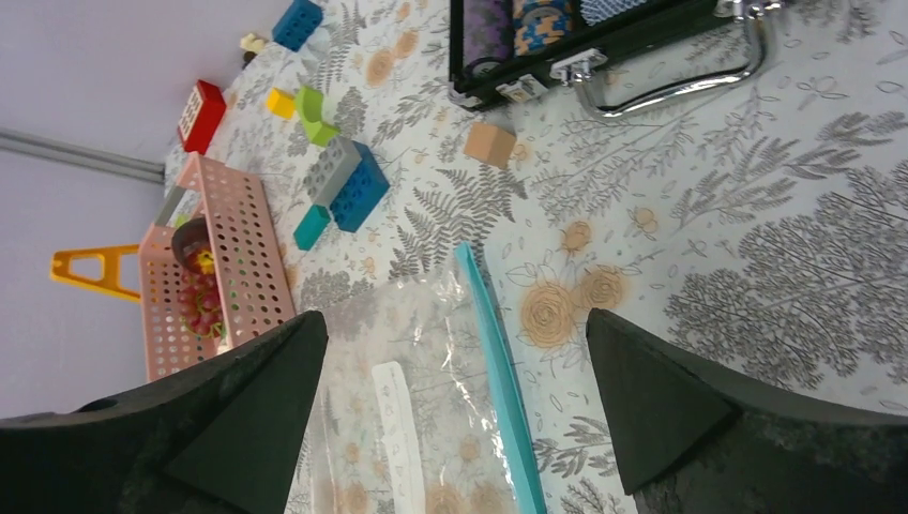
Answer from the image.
1. Does the teal block at (316, 218) have to move left or right to be centred horizontally in the picture?
1: right 2: left
1: right
2. Horizontally in the image, is the small wooden cube at (489, 141) on the left or the right of the teal block at (316, 218)?
1: right 2: left
1: right
3. Looking at the teal block at (316, 218), would the small wooden cube at (489, 141) have to come closer to the camera or go farther from it to end up there?
1: farther 2: closer
1: farther
4. if the fingers only open to 0.6 inches, is the small wooden cube at (489, 141) narrow enough for them?
1: Yes 2: No
2: No
